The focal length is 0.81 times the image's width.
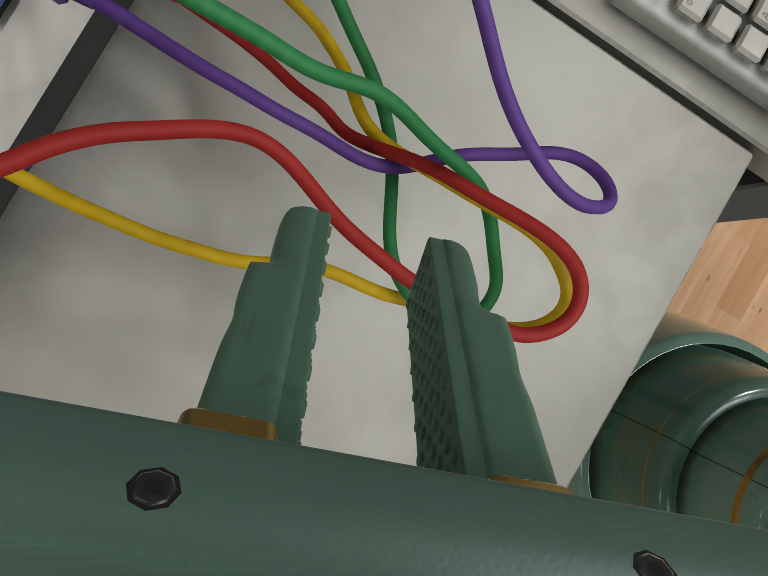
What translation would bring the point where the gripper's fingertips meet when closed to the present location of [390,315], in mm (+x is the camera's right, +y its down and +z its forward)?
(7, 22, 191)

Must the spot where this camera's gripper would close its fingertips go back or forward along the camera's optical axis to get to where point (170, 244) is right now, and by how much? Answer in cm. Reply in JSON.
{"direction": "forward", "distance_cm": 7.1}

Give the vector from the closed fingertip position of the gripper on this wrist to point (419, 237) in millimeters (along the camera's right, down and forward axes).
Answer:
(23, -21, 192)

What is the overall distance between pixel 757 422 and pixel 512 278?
1.312ft

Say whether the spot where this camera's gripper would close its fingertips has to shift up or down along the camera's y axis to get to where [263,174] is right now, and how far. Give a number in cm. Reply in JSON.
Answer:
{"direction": "up", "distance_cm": 5.3}

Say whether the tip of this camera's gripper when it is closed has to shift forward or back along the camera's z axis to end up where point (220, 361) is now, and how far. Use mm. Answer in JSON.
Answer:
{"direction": "back", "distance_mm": 60}

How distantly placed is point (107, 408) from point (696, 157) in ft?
1.175

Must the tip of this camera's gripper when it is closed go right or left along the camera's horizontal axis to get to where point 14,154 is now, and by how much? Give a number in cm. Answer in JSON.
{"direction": "left", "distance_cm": 8.8}

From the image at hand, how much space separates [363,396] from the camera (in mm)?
343

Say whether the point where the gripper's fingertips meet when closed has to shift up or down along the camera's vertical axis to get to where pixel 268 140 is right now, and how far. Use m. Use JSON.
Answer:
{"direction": "up", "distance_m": 0.038}

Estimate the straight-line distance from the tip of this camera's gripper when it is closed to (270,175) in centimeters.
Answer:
19.6

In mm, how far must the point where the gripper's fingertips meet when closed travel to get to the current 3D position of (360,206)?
191

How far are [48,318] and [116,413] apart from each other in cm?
29.4

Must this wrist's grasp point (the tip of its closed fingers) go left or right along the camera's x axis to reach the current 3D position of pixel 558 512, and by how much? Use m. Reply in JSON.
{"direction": "right", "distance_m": 0.022}

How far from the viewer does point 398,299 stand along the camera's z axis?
0.820 feet

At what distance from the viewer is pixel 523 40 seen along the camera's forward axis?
1.146 feet

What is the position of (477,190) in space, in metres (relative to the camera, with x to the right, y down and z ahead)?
(0.033, -0.035, 0.222)

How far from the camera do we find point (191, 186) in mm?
326

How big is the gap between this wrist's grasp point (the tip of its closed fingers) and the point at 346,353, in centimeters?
19.4

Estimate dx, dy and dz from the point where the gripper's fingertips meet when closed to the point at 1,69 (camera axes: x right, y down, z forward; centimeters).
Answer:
(-14.4, -7.7, 8.7)
